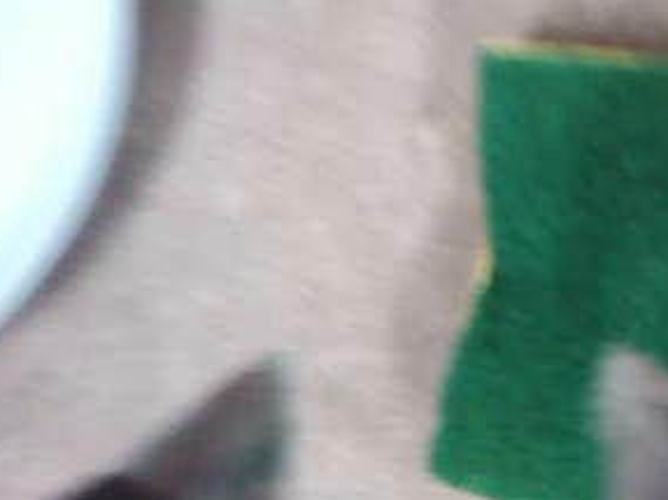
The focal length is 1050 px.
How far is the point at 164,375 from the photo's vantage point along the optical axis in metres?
0.277

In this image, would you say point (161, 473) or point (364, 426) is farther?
point (364, 426)

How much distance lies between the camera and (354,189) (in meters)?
0.266

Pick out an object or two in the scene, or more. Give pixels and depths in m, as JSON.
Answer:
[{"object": "cloth", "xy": [615, 284], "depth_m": 0.221}]

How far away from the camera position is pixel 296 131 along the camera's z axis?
26.9cm

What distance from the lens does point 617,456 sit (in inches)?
4.74

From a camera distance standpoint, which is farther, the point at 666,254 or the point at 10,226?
the point at 10,226

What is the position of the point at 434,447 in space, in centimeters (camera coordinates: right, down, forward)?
(2.2, 4.4, 23.4)

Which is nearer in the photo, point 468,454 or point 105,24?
point 468,454

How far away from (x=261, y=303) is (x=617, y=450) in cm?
16.0

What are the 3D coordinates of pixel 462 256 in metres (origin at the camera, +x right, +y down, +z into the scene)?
(0.032, 0.002, 0.260)

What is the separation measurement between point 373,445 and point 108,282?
80 millimetres

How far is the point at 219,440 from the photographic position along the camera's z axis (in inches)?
4.19

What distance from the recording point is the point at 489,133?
0.228 meters

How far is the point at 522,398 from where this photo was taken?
0.742 ft

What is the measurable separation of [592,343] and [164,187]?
4.65 inches

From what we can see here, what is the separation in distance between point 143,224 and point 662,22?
5.56 inches

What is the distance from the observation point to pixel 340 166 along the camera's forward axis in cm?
26.6
